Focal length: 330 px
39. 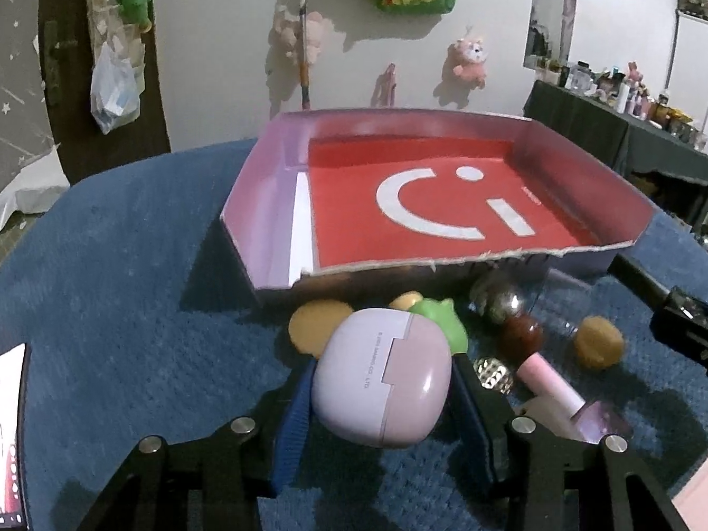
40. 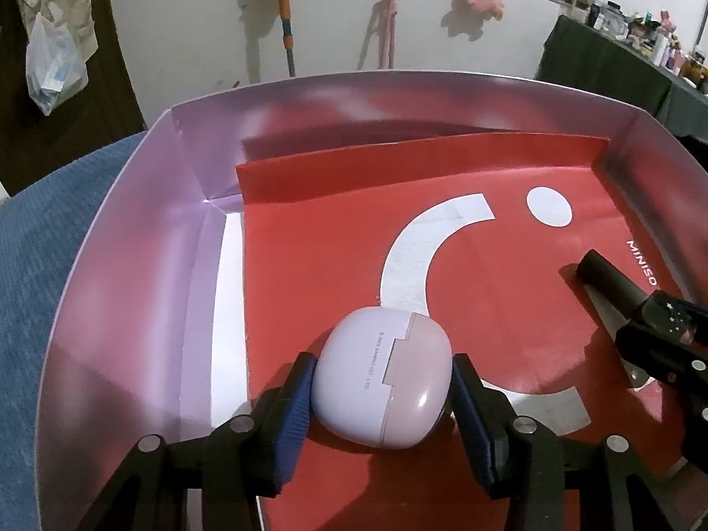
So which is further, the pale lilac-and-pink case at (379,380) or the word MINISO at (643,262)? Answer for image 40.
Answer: It would be the word MINISO.
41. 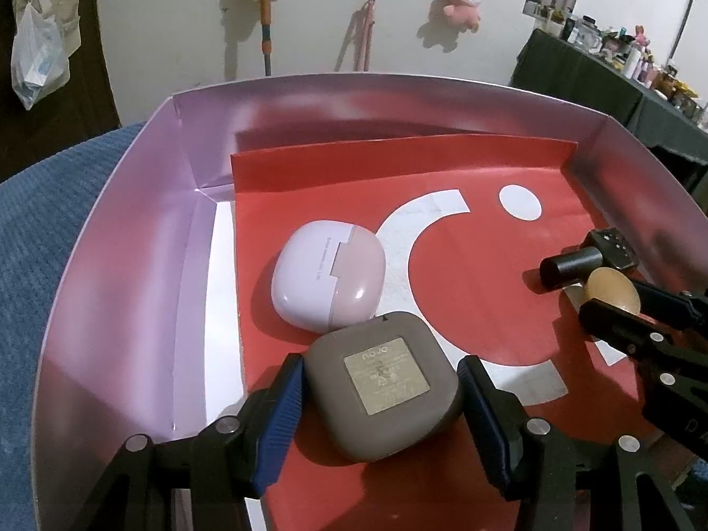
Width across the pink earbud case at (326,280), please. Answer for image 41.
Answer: Just about 0.045 m.
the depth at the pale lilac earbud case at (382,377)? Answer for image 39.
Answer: Estimated at 0.098 m.
